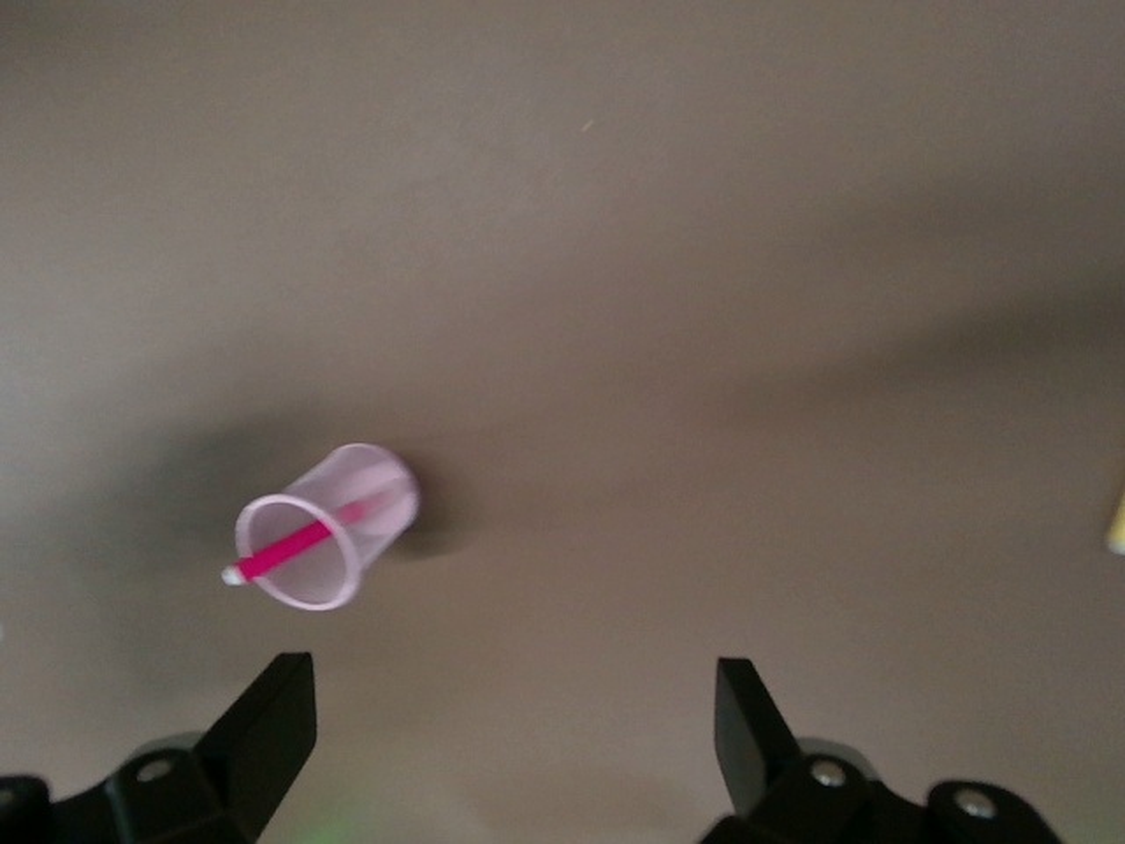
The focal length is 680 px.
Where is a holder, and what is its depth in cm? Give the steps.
Position in the image: (378, 486)
Opposite edges: (267, 591), (381, 447)
Span in the image = √((381 − 267)² + (591 − 447)²) = 184 px
Actual span ≈ 13.0 cm
Depth = focal length × actual span / span in the image = 680 × 13.0 / 184 = 48.0 cm
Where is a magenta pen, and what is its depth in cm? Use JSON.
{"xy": [280, 552], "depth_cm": 46.8}
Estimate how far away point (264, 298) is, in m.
0.504
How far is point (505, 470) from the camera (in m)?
0.505
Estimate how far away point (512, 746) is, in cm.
61.0
